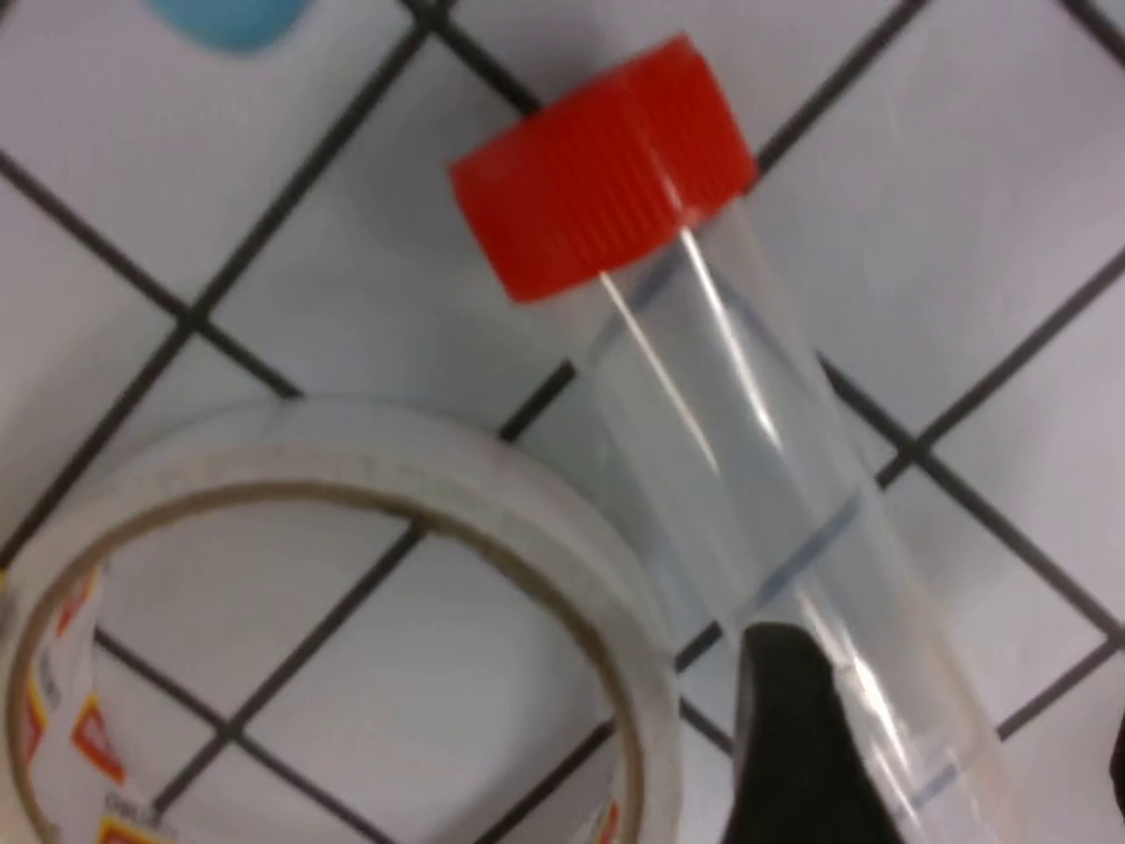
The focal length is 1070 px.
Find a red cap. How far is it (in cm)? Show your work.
Pixel: (607, 167)
Edges: (563, 99), (650, 254)
Apparent size = √((650 − 563)² + (254 − 99)²) = 178 px
True size ≈ 1.6 cm
Distance from the camera = focal length × true size ÷ apparent size = 1070 × 1.6 ÷ 178 = 9.6 cm
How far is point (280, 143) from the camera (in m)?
0.13
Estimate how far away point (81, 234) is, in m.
0.13
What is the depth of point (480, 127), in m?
0.12
